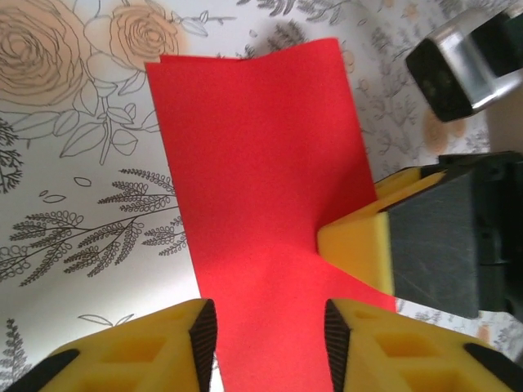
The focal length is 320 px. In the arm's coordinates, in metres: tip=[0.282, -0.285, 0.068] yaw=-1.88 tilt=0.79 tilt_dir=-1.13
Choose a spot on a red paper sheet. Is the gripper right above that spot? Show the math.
Red paper sheet: at (260, 132)
Going straight down, the gripper lands at: (198, 284)
Offset right in the image ≈ 0.026 m
Offset up in the image ≈ 0.067 m
Image right, in the arm's axes = (cos(yaw), sin(yaw)) = (cos(-1.88), sin(-1.88)) = (-0.304, -0.953)
Image up, in the arm's axes = (-sin(yaw), cos(yaw)) = (0.953, -0.304)
Move = offset right × image right + offset up × image up = 0.026 × (-0.304, -0.953) + 0.067 × (0.953, -0.304) = (0.056, -0.045) m
Target = tip + move = (0.282, -0.285) + (0.056, -0.045) = (0.338, -0.330) m
Distance to move = √(0.056² + (-0.045)²) = 0.072 m
Lined up (within 0.02 m)? 0.072 ≥ 0.02, so no
